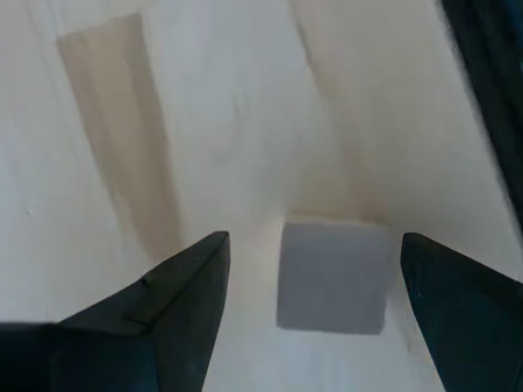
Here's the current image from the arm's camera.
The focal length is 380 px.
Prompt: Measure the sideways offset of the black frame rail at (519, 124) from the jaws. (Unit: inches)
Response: 2.9 in to the right

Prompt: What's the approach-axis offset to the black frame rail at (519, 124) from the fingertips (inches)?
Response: Roughly 1.6 in

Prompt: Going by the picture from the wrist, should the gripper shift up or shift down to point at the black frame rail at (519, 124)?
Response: Up

